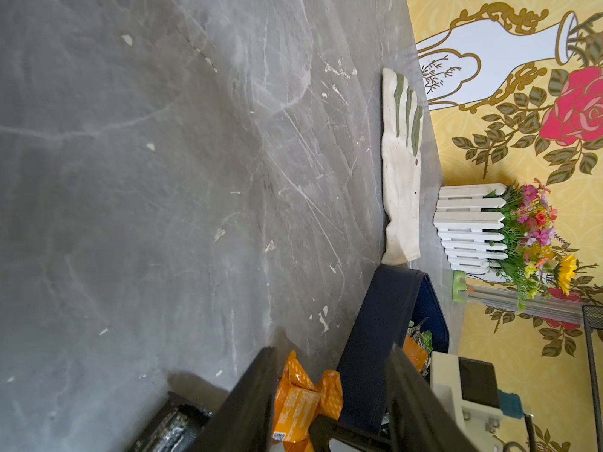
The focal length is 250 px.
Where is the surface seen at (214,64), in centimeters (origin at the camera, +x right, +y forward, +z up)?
(-5.6, 16.9, 9.9)

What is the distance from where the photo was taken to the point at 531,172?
1.551 feet

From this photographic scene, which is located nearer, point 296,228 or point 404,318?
point 296,228

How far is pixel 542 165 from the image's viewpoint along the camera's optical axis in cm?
45.3

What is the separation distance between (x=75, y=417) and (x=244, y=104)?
185mm

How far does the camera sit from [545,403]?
1.848ft

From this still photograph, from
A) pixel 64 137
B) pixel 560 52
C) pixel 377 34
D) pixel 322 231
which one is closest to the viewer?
pixel 64 137

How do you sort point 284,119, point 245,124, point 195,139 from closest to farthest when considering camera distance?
1. point 195,139
2. point 245,124
3. point 284,119

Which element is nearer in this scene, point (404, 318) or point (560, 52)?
point (404, 318)

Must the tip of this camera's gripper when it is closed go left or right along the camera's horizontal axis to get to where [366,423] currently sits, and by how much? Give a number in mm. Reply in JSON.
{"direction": "right", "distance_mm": 48}

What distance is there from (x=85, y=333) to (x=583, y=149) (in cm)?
68.9

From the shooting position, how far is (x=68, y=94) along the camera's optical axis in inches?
4.87

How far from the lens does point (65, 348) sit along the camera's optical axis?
127 millimetres

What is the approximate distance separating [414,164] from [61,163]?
405mm

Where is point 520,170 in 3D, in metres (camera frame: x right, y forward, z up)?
(0.460, 0.481, 0.109)

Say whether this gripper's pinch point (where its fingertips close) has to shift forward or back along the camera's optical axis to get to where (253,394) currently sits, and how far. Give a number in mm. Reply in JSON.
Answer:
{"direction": "back", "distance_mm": 18}

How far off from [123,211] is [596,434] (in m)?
0.914

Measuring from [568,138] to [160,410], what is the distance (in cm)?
66.0

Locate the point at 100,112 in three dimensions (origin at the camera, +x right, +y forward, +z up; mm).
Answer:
(-96, 131, 51)

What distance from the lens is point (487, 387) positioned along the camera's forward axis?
0.172m

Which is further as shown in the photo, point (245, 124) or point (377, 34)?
point (377, 34)

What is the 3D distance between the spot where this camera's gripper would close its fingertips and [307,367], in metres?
0.163

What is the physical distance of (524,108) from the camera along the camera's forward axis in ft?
1.340

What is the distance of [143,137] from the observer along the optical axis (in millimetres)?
144

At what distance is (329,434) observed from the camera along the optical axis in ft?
0.623

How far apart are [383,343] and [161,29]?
294mm

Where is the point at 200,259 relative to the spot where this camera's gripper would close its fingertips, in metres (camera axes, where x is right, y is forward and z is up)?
(-0.073, 0.071, 0.028)
